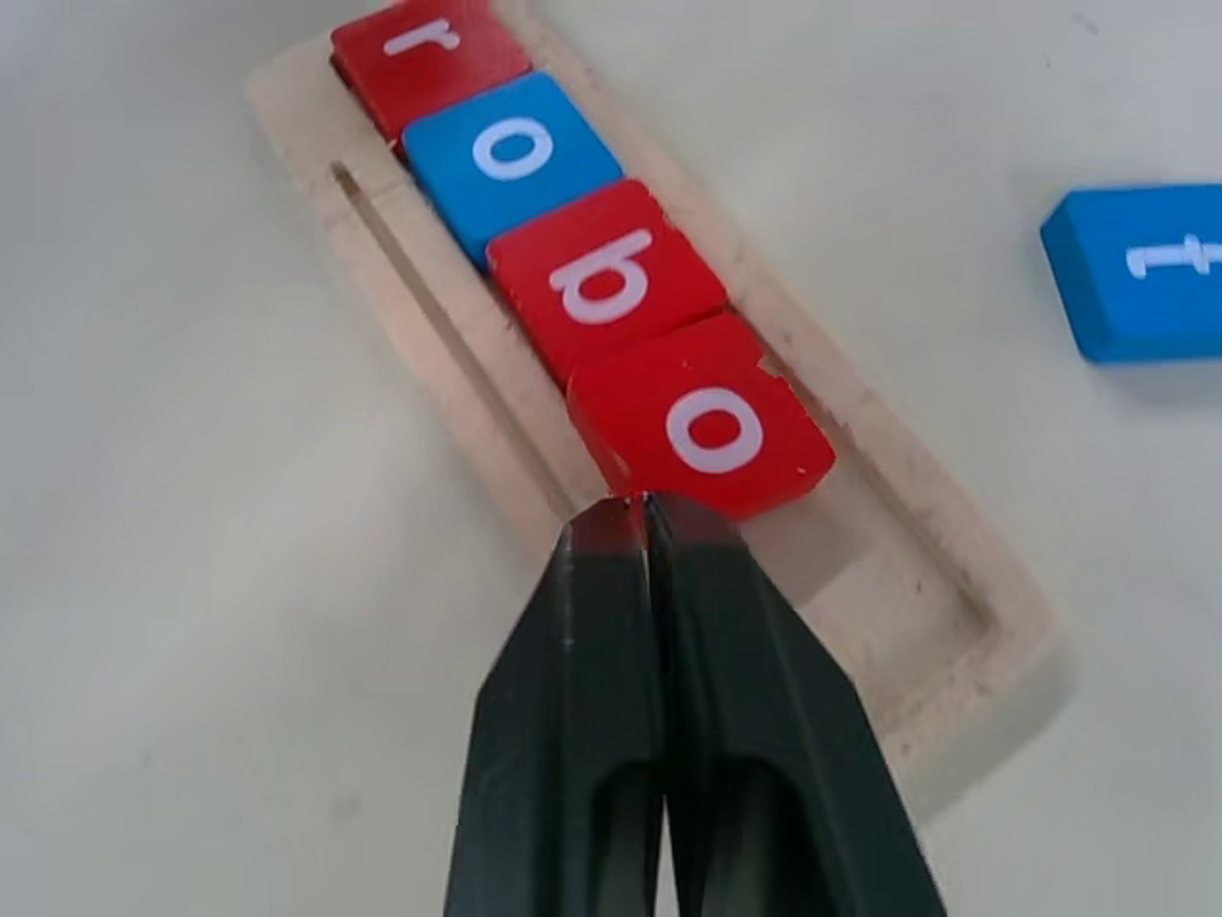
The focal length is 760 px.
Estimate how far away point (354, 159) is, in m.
0.150
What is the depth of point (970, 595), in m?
0.112
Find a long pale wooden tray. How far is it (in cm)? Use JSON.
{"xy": [940, 625], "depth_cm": 11.1}
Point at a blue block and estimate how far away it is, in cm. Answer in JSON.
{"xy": [510, 153], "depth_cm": 13.9}
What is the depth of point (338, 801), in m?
0.124
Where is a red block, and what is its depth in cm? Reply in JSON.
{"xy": [684, 411], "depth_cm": 11.4}
